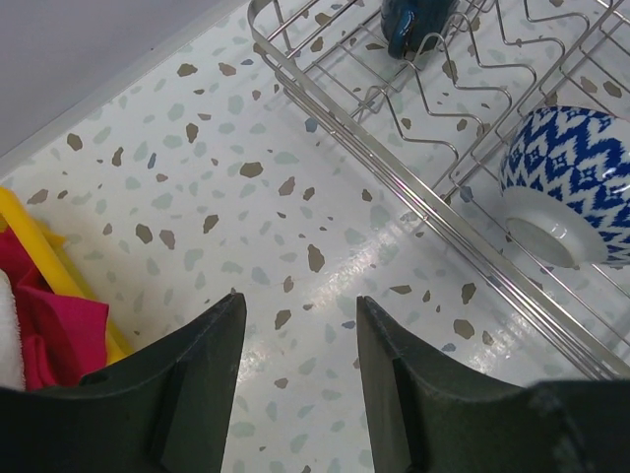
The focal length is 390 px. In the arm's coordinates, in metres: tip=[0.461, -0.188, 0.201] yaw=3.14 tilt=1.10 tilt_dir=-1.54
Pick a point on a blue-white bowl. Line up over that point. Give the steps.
Blue-white bowl: at (565, 167)
Where the gripper would land: (321, 322)
Error right in the image ≈ 0.137 m
Error up in the image ≈ 0.074 m
Image right, in the arm's axes = (cos(yaw), sin(yaw)) = (cos(3.14), sin(3.14)) = (-1.000, 0.002)
Image up, in the arm's axes = (-sin(yaw), cos(yaw)) = (-0.002, -1.000)
Move = error right × image right + error up × image up = 0.137 × (-1.000, 0.002) + 0.074 × (-0.002, -1.000) = (-0.137, -0.074) m
New position = tip + move = (0.461, -0.188) + (-0.137, -0.074) = (0.324, -0.262) m
Distance to move = √((-0.137)² + (-0.074)²) = 0.156 m
Lined up to begin with (within 0.02 m)? 0.156 ≥ 0.02, so no
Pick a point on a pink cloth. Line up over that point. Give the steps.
Pink cloth: at (62, 329)
Where the gripper would land: (321, 322)
Error right in the image ≈ -0.173 m
Error up in the image ≈ -0.008 m
Image right, in the arm's axes = (cos(yaw), sin(yaw)) = (cos(3.14), sin(3.14)) = (-1.000, 0.002)
Image up, in the arm's axes = (-sin(yaw), cos(yaw)) = (-0.002, -1.000)
Move = error right × image right + error up × image up = -0.173 × (-1.000, 0.002) + (-0.008) × (-0.002, -1.000) = (0.173, 0.008) m
New position = tip + move = (0.461, -0.188) + (0.173, 0.008) = (0.634, -0.180) m
Distance to move = √(0.173² + 0.008²) = 0.173 m
Lined up to begin with (within 0.02 m)? 0.173 ≥ 0.02, so no
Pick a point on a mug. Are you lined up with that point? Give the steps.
Mug: at (408, 20)
Where the gripper would land: (321, 322)
Error right in the image ≈ 0.073 m
Error up in the image ≈ 0.230 m
Image right, in the arm's axes = (cos(yaw), sin(yaw)) = (cos(3.14), sin(3.14)) = (-1.000, 0.002)
Image up, in the arm's axes = (-sin(yaw), cos(yaw)) = (-0.002, -1.000)
Move = error right × image right + error up × image up = 0.073 × (-1.000, 0.002) + 0.230 × (-0.002, -1.000) = (-0.073, -0.230) m
New position = tip + move = (0.461, -0.188) + (-0.073, -0.230) = (0.388, -0.418) m
Distance to move = √((-0.073)² + (-0.230)²) = 0.241 m
Lined up (within 0.02 m)? 0.241 ≥ 0.02, so no
